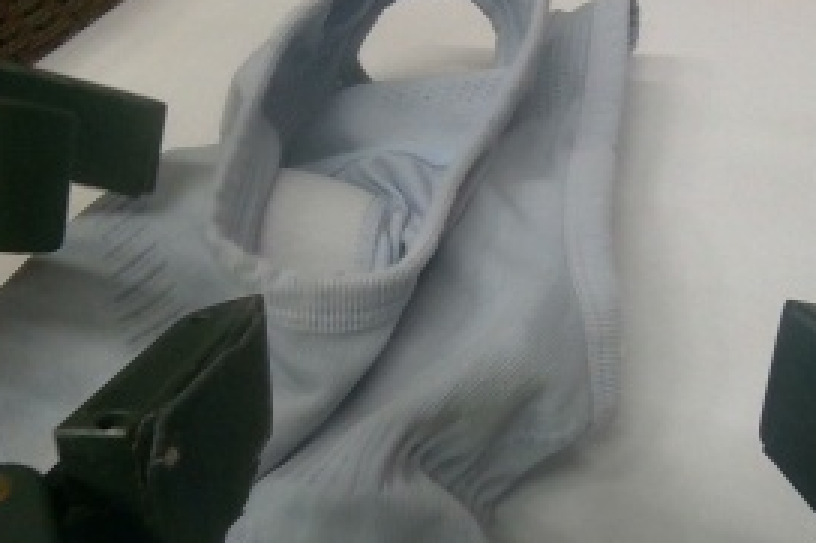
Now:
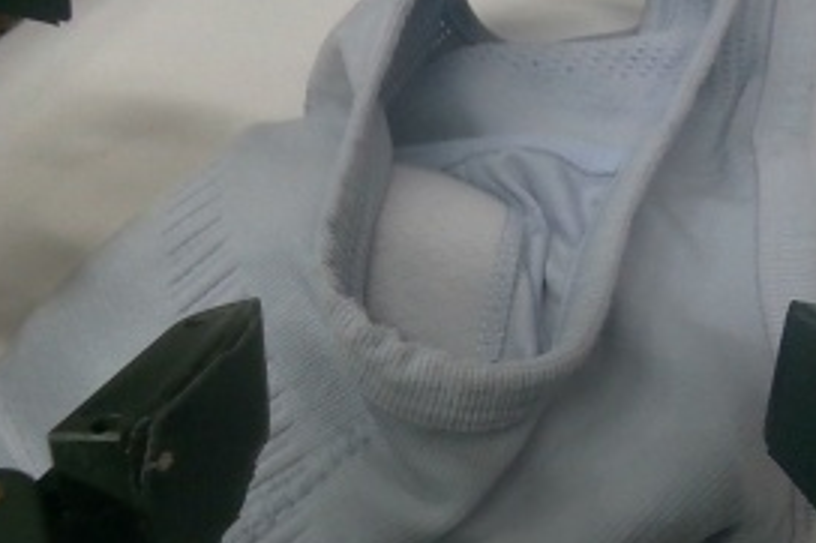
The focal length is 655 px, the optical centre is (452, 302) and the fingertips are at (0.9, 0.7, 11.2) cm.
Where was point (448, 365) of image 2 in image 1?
[309, 278]
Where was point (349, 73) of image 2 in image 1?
[241, 98]
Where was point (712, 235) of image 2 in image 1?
[534, 205]
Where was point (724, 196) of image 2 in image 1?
[546, 179]
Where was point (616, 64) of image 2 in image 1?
[463, 92]
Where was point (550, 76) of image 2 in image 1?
[412, 103]
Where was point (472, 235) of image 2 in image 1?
[343, 210]
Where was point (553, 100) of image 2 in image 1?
[413, 120]
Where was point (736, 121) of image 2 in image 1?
[560, 129]
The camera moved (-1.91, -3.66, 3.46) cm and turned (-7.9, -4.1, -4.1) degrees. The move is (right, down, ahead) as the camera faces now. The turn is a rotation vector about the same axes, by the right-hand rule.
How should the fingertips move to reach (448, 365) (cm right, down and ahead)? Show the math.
Same point in image 1: (309, 278)
Lens distortion: small
With the camera's turn undone = (309, 278) rotated by (7.9, 4.1, 4.1) degrees = (361, 179)
Parallax in y = 179 − 365 = -186 px
Pixels from centre = 179 − 302 = -123 px
Depth = (focal length × move down − pixels from centre × move ahead) ÷ parallax = (655 × (-3.66) − (-123) × 3.46) ÷ (-186) = (-2397.3 − (-425.58)) ÷ (-186) = -1971.72 ÷ (-186) = 10.6 cm
Right of the camera = (x − centre x) × depth ÷ focal length = (448 − 452) × 10.6 ÷ 655 = -0.1 cm
Down from the camera = (y − centre y) × depth ÷ focal length = (365 − 302) × 10.6 ÷ 655 = 1.0 cm
Offset = (right, down, depth) − fingertips = (-0.1, 1.0, 10.6) − (0.9, 0.7, 11.2) = (-1.0, 0.3, -0.6) cm
If I closed now, would that point be between the fingertips? yes
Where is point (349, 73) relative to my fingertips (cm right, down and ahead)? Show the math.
Same point in image 1: (241, 98)
Lens distortion: small
With the camera's turn undone = (241, 98) rotated by (7.9, 4.1, 4.1) degrees = (300, -15)
Parallax in y = -15 − 73 = -88 px
Pixels from centre = -15 − 302 = -317 px
Depth = (focal length × move down − pixels from centre × move ahead) ÷ parallax = (655 × (-3.66) − (-317) × 3.46) ÷ (-88) = (-2397.3 − (-1096.82)) ÷ (-88) = -1300.48 ÷ (-88) = 14.8 cm
Right of the camera = (x − centre x) × depth ÷ focal length = (349 − 452) × 14.8 ÷ 655 = -2.3 cm
Down from the camera = (y − centre y) × depth ÷ focal length = (73 − 302) × 14.8 ÷ 655 = -5.2 cm
Offset = (right, down, depth) − fingertips = (-2.3, -5.2, 14.8) − (0.9, 0.7, 11.2) = (-3.2, -5.9, 3.6) cm
If I closed now, would that point be between the fingertips? no
